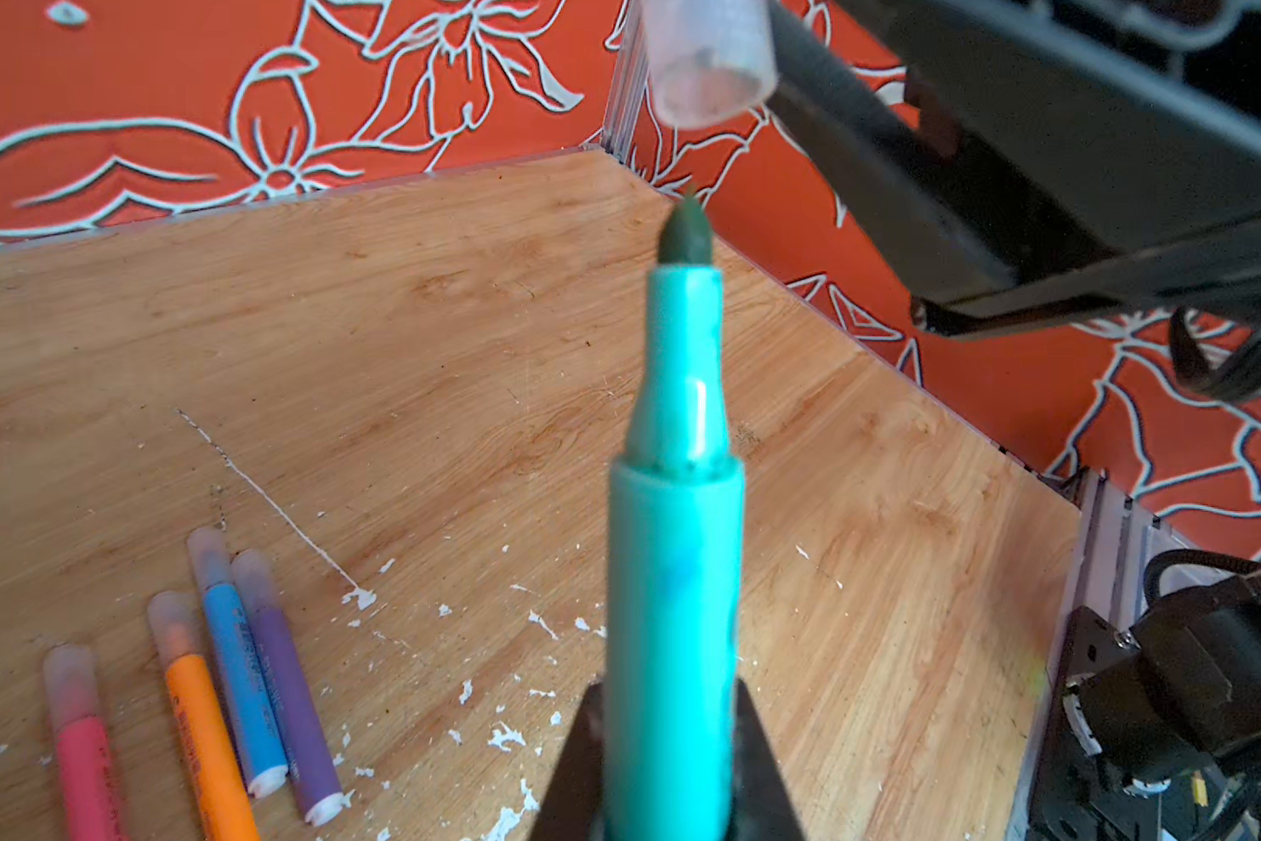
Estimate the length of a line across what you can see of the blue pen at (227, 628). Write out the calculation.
Actual size ≈ 13.5 cm
Edge pixels: (200, 528), (271, 791)
Size in pixels = √((271 − 200)² + (791 − 528)²) = 272 px
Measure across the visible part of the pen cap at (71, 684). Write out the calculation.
Actual size ≈ 3.2 cm
Edge pixels: (65, 646), (77, 719)
Size in pixels = √((77 − 65)² + (719 − 646)²) = 74 px
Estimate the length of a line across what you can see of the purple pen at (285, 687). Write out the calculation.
Actual size ≈ 13.4 cm
Edge pixels: (242, 553), (328, 821)
Size in pixels = √((328 − 242)² + (821 − 553)²) = 281 px
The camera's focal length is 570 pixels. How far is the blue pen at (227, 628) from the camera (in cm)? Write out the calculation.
Depth = focal length × actual size ÷ size in pixels = 570 × 13.5 ÷ 272 = 28.3 cm
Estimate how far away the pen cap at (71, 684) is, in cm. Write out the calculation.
Depth = focal length × actual size ÷ size in pixels = 570 × 3.2 ÷ 74 = 24.6 cm
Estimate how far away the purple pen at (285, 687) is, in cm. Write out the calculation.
Depth = focal length × actual size ÷ size in pixels = 570 × 13.4 ÷ 281 = 27.2 cm
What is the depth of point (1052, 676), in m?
0.426
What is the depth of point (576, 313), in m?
0.548
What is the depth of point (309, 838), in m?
0.249
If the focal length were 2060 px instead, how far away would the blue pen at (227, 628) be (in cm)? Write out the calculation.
Depth = focal length × actual size ÷ size in pixels = 2060 × 13.5 ÷ 272 = 102.2 cm
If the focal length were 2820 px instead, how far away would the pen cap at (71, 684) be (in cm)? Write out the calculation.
Depth = focal length × actual size ÷ size in pixels = 2820 × 3.2 ÷ 74 = 121.9 cm
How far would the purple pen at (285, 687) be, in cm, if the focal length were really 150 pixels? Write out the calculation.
Depth = focal length × actual size ÷ size in pixels = 150 × 13.4 ÷ 281 = 7.2 cm
